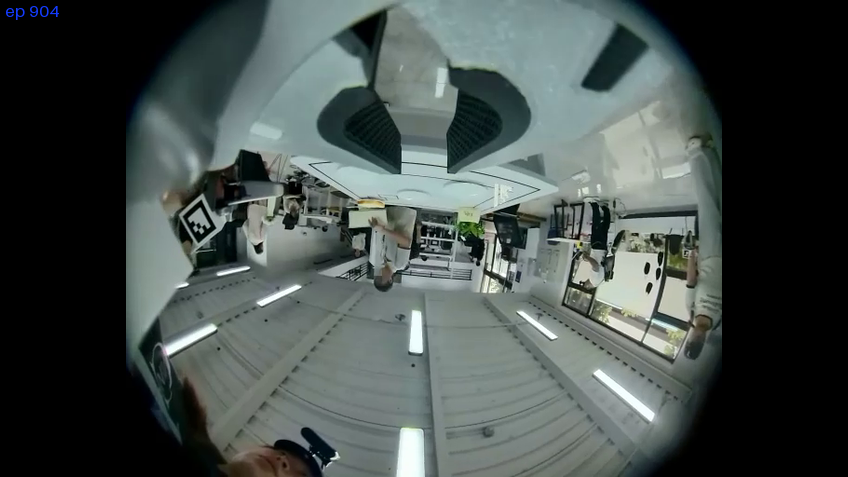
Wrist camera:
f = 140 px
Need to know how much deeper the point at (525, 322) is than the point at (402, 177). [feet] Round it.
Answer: Just about 7 ft.
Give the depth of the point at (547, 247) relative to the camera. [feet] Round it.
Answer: Close to 11 ft.
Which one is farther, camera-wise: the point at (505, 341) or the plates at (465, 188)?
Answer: The point at (505, 341).
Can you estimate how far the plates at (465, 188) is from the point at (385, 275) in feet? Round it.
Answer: Around 4 ft, point to point.
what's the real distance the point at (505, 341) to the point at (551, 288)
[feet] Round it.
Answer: They're about 8 ft apart.
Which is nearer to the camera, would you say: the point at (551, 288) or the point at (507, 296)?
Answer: That's the point at (551, 288).
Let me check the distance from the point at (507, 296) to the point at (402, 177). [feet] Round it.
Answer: approx 16 ft
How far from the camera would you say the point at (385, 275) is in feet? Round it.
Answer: Estimated at 4 ft.
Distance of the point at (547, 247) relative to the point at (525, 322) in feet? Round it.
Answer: 7 ft or so.
